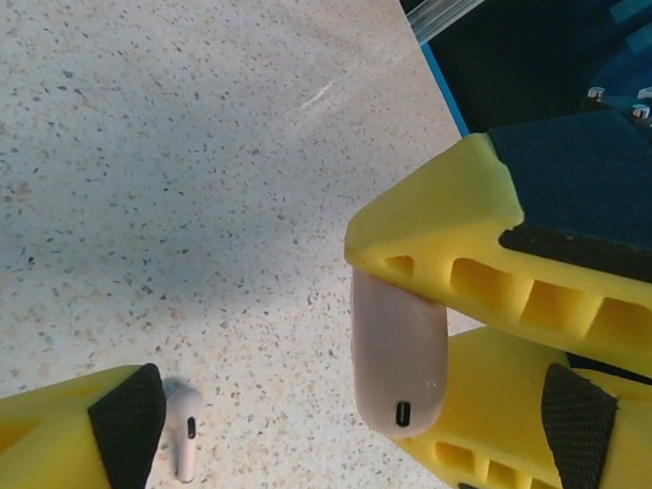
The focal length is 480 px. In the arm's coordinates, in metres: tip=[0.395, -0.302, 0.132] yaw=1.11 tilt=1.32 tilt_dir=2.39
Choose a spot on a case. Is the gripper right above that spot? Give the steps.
Case: pixel (397, 353)
Spot straight below the gripper: (79, 480)
Offset right in the picture ≈ 0.005 m
Offset up in the picture ≈ 0.008 m
Picture right, in the arm's axes = (cos(yaw), sin(yaw)) = (cos(1.11), sin(1.11)) = (0.445, 0.896)
Picture up, in the arm's axes = (-sin(yaw), cos(yaw)) = (-0.896, 0.445)
Move = offset right * picture right + offset up * picture up = 0.005 * (0.445, 0.896) + 0.008 * (-0.896, 0.445) = (-0.005, 0.008) m
Target = tip + move = (0.395, -0.302) + (-0.005, 0.008) = (0.390, -0.294) m
Distance to move = sqrt((-0.005)^2 + 0.008^2) = 0.009 m
Lined up (within 0.02 m)? 0.009 < 0.02, so yes
